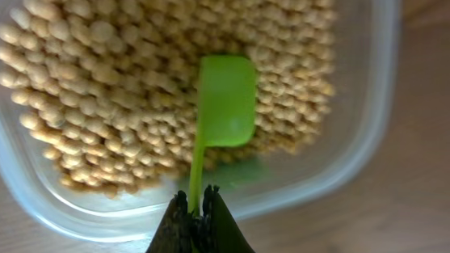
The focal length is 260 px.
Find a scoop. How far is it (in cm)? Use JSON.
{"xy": [226, 115], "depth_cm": 11.1}
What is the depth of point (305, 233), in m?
0.228
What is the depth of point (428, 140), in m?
0.217
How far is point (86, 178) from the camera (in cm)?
11.5
